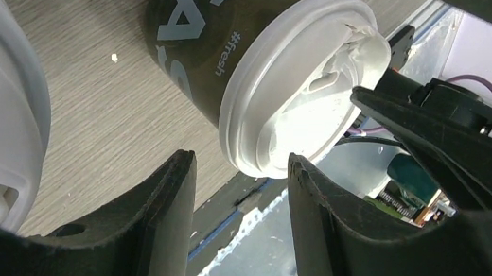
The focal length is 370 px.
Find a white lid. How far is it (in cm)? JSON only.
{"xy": [287, 104], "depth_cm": 13.4}
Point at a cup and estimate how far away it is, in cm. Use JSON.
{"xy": [268, 54], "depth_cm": 12.9}
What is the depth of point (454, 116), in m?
0.376
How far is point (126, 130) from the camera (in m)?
0.233
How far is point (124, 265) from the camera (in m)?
0.060
